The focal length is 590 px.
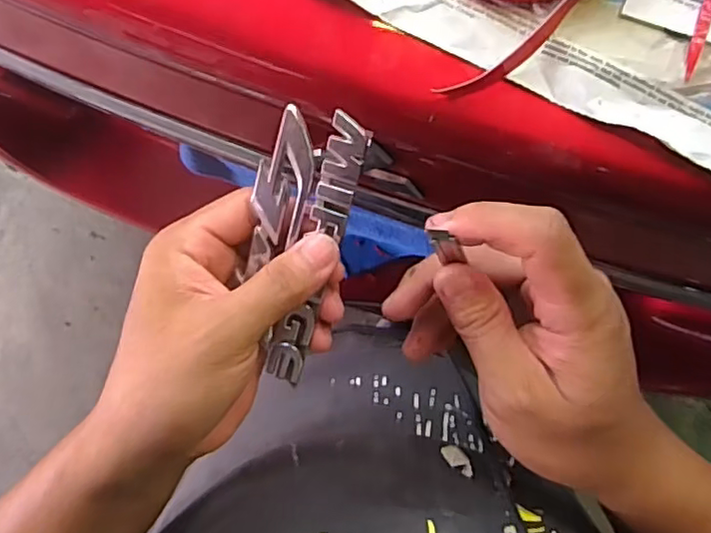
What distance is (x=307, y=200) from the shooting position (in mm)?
260

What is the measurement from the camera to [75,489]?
26.3 centimetres

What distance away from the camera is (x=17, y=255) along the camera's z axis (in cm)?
142.1

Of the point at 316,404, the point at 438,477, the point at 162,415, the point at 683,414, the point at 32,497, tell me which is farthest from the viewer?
the point at 683,414

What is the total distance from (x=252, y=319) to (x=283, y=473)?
142mm

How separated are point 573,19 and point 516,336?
16.4 cm

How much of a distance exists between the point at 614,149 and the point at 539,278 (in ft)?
0.368

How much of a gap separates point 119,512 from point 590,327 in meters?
0.233

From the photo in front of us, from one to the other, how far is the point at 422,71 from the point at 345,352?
21.4cm

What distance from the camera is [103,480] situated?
0.849 ft

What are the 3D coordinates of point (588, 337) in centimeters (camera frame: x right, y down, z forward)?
(9.1, 2.8, 23.8)

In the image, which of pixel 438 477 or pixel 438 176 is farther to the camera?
pixel 438 176

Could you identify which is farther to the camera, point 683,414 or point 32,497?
point 683,414

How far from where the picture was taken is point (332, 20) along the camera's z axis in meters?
0.297

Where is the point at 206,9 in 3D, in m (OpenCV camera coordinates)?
(-0.079, -0.135, 0.302)

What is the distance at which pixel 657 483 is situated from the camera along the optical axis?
0.275 m

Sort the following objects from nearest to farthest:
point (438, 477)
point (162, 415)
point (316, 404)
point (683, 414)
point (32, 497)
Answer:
1. point (162, 415)
2. point (32, 497)
3. point (438, 477)
4. point (316, 404)
5. point (683, 414)

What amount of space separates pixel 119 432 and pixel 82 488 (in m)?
0.039

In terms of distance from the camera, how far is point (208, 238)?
10.43 inches

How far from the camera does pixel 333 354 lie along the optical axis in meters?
0.433

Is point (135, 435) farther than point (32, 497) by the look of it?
No

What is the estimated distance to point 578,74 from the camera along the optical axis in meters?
0.297

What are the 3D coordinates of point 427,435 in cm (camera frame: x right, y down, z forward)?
(4.3, 10.2, 36.3)
